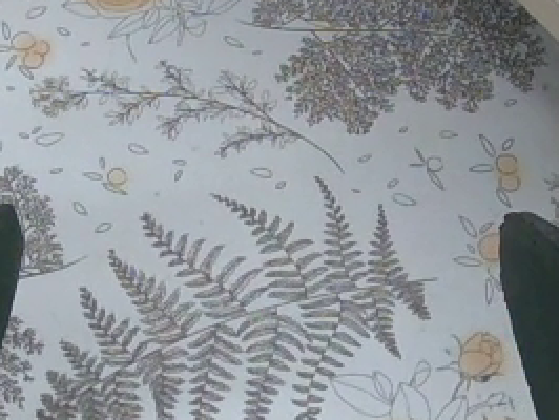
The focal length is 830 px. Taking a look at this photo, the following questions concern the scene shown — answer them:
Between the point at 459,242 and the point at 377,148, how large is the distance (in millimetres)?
51

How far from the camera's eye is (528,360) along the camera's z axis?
5.47 inches

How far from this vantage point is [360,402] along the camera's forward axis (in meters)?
0.323

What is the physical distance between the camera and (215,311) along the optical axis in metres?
0.325

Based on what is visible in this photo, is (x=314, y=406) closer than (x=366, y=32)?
Yes

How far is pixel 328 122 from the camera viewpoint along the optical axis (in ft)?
1.138

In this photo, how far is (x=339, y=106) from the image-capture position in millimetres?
349

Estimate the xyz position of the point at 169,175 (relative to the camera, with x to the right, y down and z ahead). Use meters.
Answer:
(-0.045, -0.014, 0.335)

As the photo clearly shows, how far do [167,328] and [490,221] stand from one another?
0.455 ft

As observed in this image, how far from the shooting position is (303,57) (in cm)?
35.2

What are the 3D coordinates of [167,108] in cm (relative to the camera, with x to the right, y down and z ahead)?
(-4.7, -4.3, 34.1)

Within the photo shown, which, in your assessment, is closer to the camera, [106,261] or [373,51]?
[106,261]

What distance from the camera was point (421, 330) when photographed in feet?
1.087

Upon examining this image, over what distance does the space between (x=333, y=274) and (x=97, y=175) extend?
102 millimetres

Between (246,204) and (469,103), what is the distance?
10.7cm

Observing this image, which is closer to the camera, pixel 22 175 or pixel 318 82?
pixel 22 175

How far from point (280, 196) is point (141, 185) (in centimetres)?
5.6

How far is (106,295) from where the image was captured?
322 millimetres

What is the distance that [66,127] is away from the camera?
335 millimetres

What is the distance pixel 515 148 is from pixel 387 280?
0.081 meters

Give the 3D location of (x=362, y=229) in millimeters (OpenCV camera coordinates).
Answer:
(34, 8, 338)
